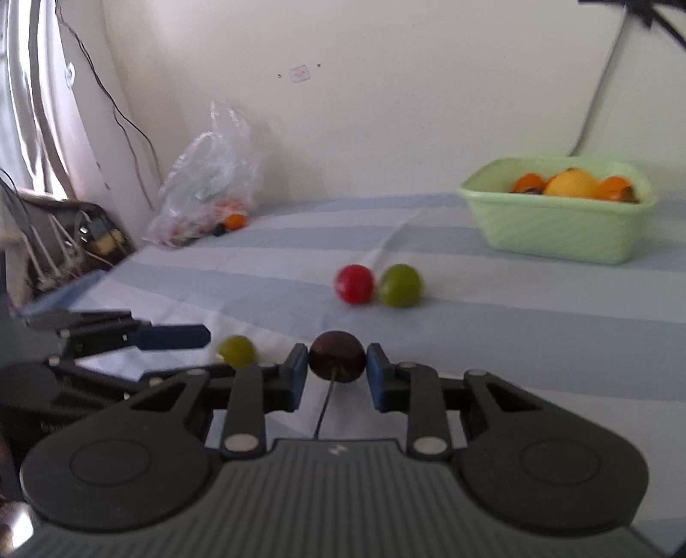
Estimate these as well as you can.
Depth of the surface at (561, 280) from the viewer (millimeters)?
approx. 183 mm

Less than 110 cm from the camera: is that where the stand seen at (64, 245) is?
yes

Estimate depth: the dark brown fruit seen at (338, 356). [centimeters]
approx. 13.2 cm

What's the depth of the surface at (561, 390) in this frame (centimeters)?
approx. 11.9 cm

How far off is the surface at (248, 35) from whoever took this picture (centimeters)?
approx. 40.3 cm

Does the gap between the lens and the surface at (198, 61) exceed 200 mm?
yes

